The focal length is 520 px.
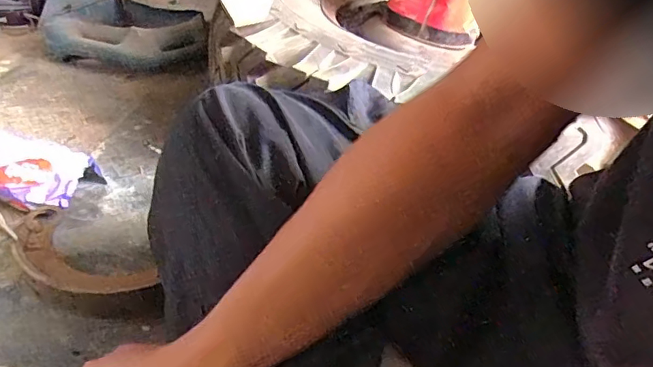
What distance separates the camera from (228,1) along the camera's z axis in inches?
29.74

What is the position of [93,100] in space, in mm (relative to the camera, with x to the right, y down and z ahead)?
(-425, -151, 911)

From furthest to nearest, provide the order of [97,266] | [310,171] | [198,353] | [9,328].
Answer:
[97,266] → [9,328] → [310,171] → [198,353]

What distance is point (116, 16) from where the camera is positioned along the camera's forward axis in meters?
1.10

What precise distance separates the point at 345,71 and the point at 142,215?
0.32 meters

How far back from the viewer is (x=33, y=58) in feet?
3.37

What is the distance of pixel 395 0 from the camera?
31.44 inches

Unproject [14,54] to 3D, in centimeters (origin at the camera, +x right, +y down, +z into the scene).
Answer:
(-66.5, -27.6, 105.6)

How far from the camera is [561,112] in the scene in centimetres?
31.7

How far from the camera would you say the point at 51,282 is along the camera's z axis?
50.8 cm

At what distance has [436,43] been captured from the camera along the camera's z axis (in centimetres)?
78.4

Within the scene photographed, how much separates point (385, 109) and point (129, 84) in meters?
0.65

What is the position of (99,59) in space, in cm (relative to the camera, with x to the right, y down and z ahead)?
(-44.3, -24.3, 97.9)

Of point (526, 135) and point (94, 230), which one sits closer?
point (526, 135)

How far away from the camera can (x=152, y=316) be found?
0.52m

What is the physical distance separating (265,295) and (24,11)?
3.940 ft

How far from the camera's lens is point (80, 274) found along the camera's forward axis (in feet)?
1.79

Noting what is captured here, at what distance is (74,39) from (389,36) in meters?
0.64

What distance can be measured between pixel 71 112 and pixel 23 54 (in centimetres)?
32.2

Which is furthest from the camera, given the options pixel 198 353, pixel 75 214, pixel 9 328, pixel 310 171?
pixel 75 214

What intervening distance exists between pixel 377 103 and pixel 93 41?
2.391 ft

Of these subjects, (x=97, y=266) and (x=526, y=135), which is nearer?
(x=526, y=135)

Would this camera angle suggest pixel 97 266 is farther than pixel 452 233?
Yes
